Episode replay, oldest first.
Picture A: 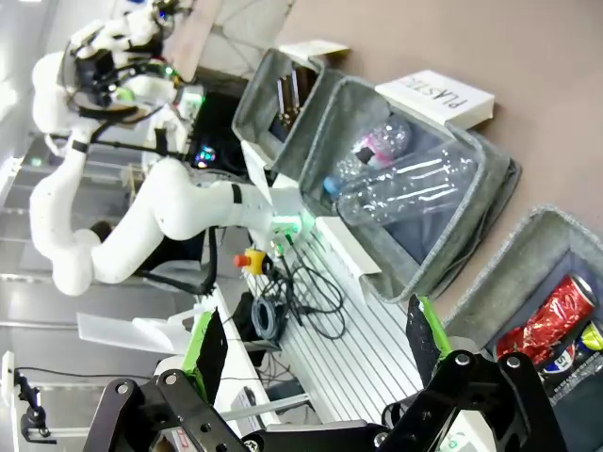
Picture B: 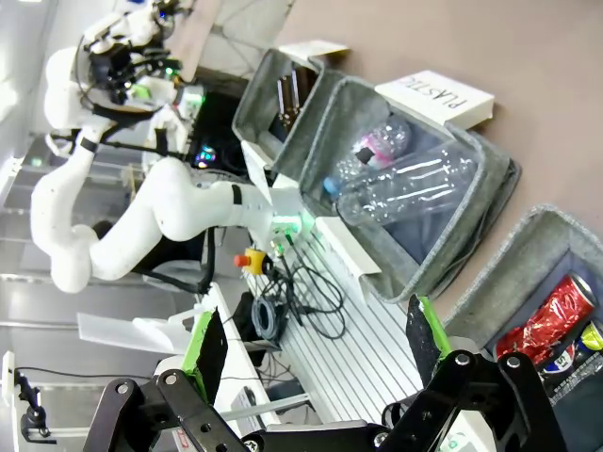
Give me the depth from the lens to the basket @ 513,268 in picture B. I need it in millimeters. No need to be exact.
~329 millimetres.
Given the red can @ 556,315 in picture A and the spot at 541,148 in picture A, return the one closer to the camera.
The red can @ 556,315 in picture A.
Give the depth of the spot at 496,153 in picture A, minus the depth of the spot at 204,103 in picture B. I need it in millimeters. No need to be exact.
-1385 millimetres.
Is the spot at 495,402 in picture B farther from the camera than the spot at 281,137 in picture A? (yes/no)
No.
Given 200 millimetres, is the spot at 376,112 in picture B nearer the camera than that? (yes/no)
No.
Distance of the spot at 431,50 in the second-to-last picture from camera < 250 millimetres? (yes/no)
No.
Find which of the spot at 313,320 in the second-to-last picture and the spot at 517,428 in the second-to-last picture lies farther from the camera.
The spot at 313,320 in the second-to-last picture.
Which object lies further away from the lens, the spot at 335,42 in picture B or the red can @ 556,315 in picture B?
The spot at 335,42 in picture B.
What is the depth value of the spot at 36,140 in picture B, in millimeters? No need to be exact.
~4048 millimetres.
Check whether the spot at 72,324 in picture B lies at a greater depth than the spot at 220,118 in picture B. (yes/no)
Yes.
